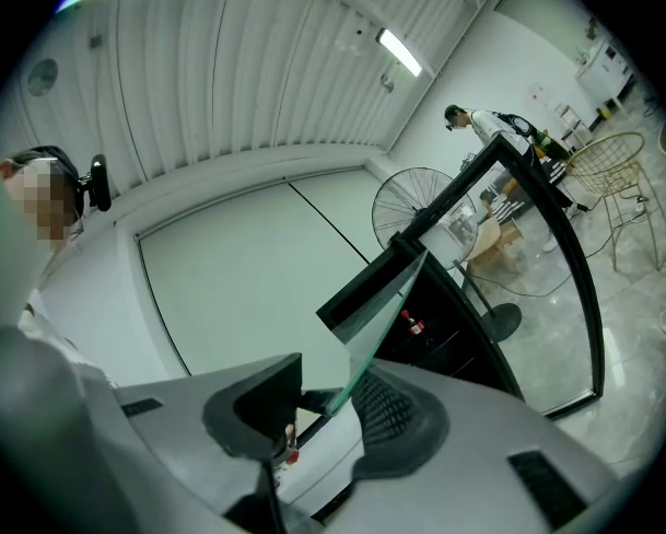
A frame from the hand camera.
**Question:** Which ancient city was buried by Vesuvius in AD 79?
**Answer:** Pompeii was buried when Mount Vesuvius erupted in AD 79.

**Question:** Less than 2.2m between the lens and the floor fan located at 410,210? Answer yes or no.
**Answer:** Yes

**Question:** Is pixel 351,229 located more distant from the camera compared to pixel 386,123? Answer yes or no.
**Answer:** No

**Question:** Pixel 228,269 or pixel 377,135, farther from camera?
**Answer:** Pixel 377,135

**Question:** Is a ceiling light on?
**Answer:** Yes, a bright light is on at the ceiling.

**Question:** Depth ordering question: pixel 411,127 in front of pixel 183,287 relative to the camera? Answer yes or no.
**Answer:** No

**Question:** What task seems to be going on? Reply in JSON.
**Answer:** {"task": "using a gripper at an open glass-door cabinet or fridge"}

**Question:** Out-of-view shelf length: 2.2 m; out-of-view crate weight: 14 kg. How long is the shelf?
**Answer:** 2.2 m

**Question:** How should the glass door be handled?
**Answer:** Hold it by its black frame and swing it slowly, without knocking the glass.

